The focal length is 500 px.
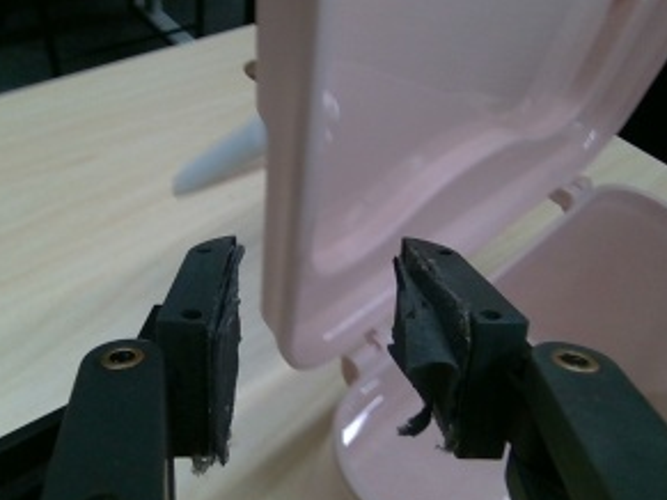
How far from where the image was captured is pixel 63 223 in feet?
1.086

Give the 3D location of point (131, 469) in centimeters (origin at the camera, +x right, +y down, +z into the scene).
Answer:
(-2.1, 2.3, 5.0)

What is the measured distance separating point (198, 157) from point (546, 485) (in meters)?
0.374

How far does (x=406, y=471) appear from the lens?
0.903ft

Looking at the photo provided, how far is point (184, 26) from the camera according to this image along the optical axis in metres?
1.695

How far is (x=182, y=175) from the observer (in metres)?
0.386

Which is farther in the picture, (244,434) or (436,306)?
(244,434)

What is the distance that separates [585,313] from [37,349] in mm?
323

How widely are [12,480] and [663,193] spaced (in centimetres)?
56.1

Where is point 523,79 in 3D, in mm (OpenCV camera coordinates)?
(81, -74, 225)

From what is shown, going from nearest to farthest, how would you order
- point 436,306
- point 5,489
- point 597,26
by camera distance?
point 5,489 → point 436,306 → point 597,26

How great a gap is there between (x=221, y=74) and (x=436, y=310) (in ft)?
1.497

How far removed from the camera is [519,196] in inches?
9.56

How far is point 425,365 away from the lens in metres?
0.084

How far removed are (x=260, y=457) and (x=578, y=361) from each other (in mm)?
223

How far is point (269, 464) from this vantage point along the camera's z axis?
261 mm

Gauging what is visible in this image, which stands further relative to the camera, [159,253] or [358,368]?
[159,253]

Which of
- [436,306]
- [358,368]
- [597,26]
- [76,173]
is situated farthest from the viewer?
[76,173]

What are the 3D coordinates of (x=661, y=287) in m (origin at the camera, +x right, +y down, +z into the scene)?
(0.168, 0.020, 0.276)

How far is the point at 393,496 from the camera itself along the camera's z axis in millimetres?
265

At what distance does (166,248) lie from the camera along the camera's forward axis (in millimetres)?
337

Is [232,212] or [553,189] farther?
[232,212]

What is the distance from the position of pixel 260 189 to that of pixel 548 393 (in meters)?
0.344
